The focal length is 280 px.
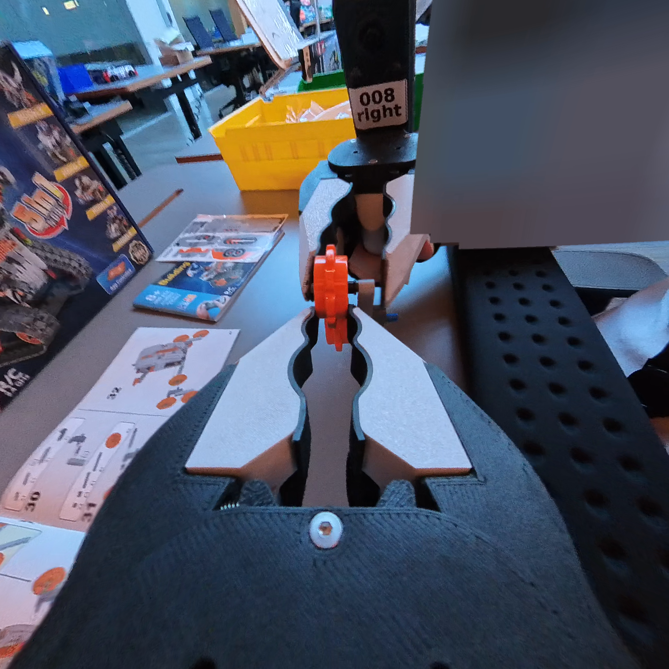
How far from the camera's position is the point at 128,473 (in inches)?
2.50

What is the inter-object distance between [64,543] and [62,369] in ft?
0.603

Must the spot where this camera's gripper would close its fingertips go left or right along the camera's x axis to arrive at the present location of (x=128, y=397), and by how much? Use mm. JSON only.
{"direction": "left", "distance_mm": 188}

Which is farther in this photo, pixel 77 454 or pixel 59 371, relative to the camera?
pixel 59 371

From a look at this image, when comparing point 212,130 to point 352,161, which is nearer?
point 352,161

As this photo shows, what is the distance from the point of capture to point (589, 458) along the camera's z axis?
160 millimetres

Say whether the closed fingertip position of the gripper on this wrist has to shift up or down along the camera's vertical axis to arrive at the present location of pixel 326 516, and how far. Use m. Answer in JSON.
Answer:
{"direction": "down", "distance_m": 0.048}

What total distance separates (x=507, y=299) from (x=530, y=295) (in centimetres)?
2.0

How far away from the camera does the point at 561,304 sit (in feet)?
0.778

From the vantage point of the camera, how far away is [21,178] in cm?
26.4

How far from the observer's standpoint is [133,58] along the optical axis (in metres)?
4.317

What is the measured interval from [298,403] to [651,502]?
19.7 cm

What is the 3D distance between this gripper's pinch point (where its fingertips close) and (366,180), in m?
0.107

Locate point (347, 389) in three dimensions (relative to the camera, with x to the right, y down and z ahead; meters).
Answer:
(0.011, 0.046, 0.236)

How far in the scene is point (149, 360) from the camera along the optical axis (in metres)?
0.284

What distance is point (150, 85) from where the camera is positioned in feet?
6.323

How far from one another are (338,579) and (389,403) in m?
0.043

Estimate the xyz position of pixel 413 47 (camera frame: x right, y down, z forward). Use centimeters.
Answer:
(4.7, -17.1, 16.7)

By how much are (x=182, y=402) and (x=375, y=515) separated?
0.239 m

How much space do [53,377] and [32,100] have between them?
268 mm

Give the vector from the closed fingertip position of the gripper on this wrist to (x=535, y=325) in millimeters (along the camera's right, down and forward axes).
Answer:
(161, 7, 72)

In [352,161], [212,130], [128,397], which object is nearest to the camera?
[352,161]

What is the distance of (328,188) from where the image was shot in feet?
0.618

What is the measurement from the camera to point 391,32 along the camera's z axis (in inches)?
6.32

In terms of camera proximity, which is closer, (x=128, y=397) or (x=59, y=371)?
(x=128, y=397)

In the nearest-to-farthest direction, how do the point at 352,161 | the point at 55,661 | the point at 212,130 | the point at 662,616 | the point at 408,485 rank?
the point at 55,661
the point at 408,485
the point at 662,616
the point at 352,161
the point at 212,130

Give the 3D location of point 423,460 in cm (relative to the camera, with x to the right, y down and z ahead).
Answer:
(2.1, 2.9, 6.5)
